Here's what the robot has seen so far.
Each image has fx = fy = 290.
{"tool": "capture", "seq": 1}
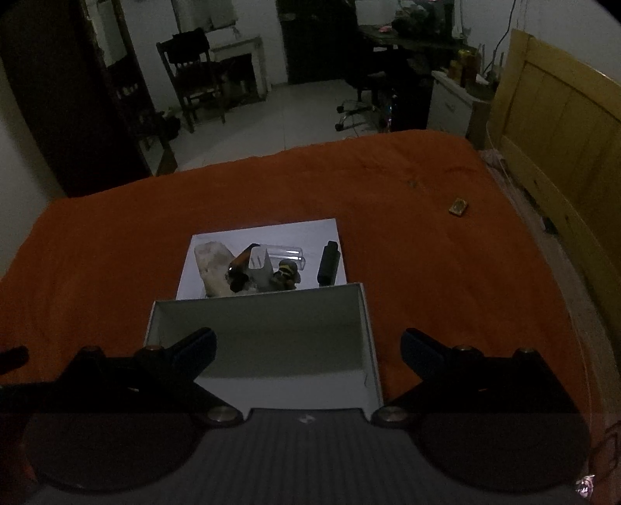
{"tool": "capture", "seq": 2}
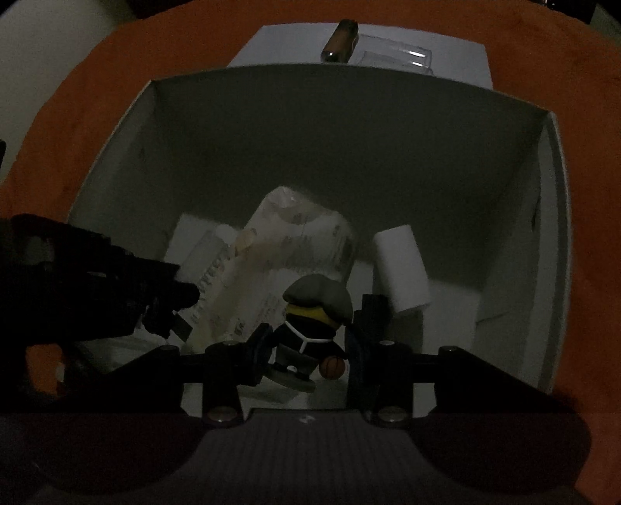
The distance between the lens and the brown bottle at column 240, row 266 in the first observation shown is 21.6 inches.
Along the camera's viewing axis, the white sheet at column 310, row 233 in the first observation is 25.7 inches out.
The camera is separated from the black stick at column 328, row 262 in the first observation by 22.3 inches.
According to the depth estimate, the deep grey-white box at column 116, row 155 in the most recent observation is 8.0 inches from the camera.
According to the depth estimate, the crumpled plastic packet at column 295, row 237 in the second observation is 8.0 inches from the camera.
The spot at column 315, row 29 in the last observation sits 12.3 inches from the camera.
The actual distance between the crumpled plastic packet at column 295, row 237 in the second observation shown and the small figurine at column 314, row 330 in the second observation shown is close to 3.6 inches.
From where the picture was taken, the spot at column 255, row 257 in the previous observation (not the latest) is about 21.5 inches away.
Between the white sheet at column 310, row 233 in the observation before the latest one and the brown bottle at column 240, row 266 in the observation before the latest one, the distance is 7.3 inches.
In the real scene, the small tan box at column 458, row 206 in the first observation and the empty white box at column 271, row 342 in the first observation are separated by 23.0 inches, point to point.
